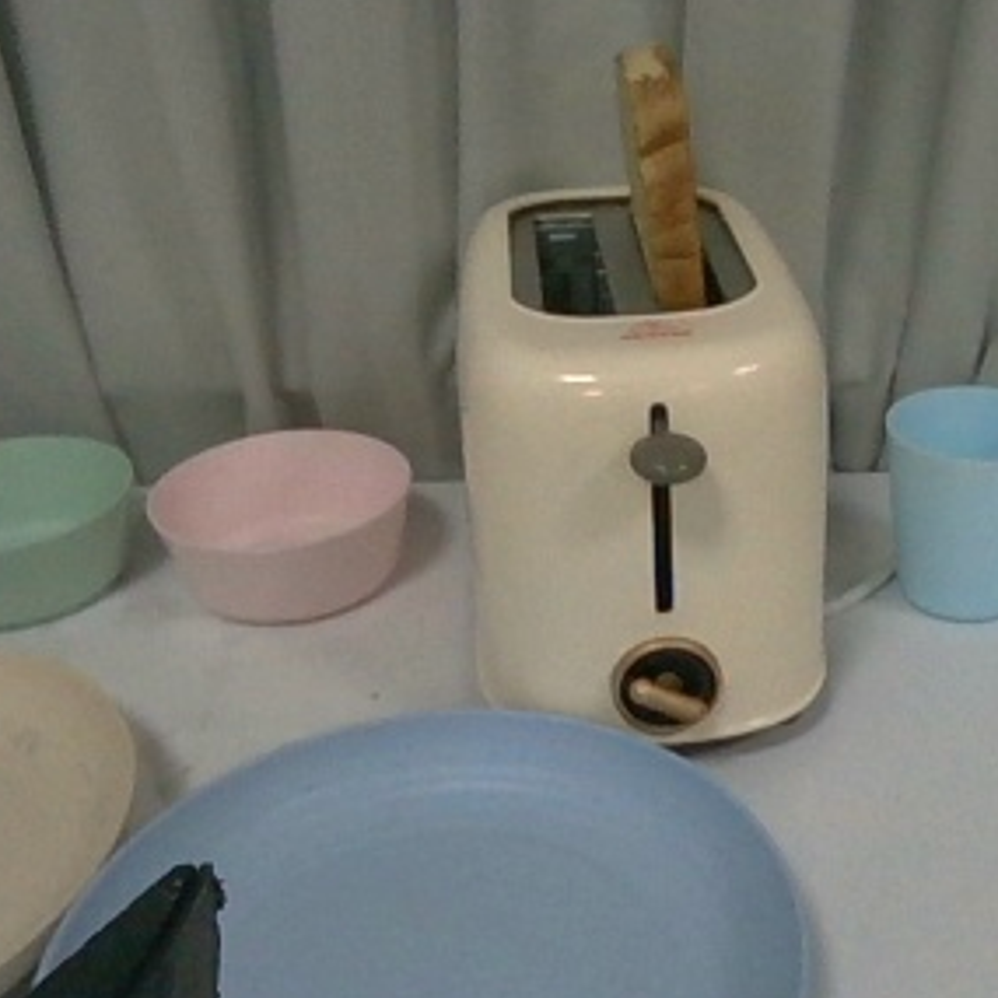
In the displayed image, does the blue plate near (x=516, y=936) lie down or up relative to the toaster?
Down.
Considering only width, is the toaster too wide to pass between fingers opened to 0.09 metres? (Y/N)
Y.
